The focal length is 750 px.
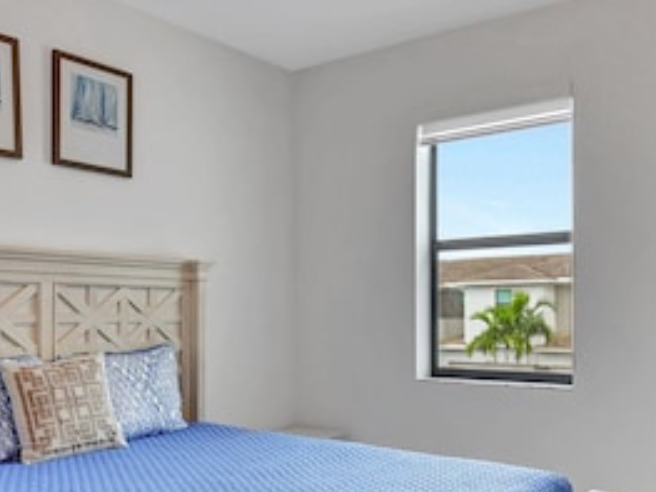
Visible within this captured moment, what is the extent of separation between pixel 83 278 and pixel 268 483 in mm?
1404

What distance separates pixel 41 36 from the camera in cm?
321

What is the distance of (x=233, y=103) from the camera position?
411cm

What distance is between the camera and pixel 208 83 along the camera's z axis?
3.97m

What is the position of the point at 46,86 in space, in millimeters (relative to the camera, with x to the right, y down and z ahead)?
(-1171, -657, 3229)

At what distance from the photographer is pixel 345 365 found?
4114mm

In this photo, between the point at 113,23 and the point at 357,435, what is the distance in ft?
7.81

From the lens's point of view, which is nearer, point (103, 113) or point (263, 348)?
point (103, 113)

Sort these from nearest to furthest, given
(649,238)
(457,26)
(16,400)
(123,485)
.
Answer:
1. (123,485)
2. (16,400)
3. (649,238)
4. (457,26)

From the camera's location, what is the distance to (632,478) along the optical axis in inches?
122

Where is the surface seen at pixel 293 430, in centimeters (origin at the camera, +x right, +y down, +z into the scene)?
(-19, 104, 413)

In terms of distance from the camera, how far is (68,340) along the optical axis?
124 inches

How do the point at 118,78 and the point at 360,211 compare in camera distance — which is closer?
the point at 118,78

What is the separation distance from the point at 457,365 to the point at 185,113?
74.8 inches

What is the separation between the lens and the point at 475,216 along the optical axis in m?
3.90

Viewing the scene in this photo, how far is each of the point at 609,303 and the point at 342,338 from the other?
1.49m

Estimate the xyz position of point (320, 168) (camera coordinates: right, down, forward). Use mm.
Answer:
(-35, -431, 4326)

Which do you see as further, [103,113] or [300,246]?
[300,246]

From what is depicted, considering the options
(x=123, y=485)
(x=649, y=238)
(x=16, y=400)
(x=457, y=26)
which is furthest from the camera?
(x=457, y=26)

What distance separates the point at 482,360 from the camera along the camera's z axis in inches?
150

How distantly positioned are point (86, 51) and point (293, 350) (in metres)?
1.95

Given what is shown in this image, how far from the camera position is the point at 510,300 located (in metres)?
3.73

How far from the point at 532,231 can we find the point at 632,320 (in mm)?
719
